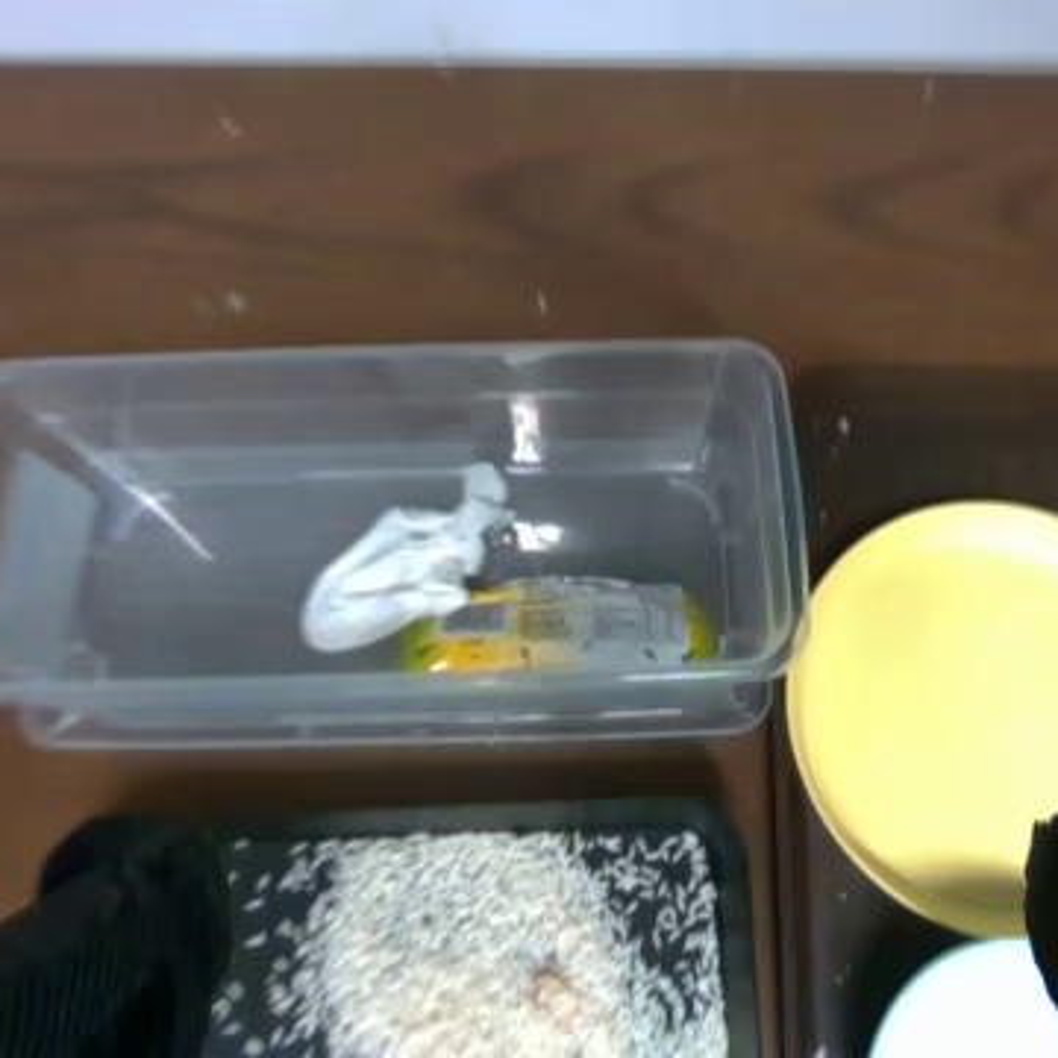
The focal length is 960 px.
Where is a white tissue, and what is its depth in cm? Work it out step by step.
Pixel: (392, 577)
Edge pixels: (301, 627), (509, 512)
Apparent size = √((509 − 301)² + (627 − 512)²) = 238 px
Actual size ≈ 10.3 cm
Depth = focal length × actual size ÷ apparent size = 960 × 10.3 ÷ 238 = 41.5 cm
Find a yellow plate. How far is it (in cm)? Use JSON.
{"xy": [1000, 677], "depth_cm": 42.0}
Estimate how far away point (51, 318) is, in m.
0.49
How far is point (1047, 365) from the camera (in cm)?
48.0
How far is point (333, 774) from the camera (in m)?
0.41
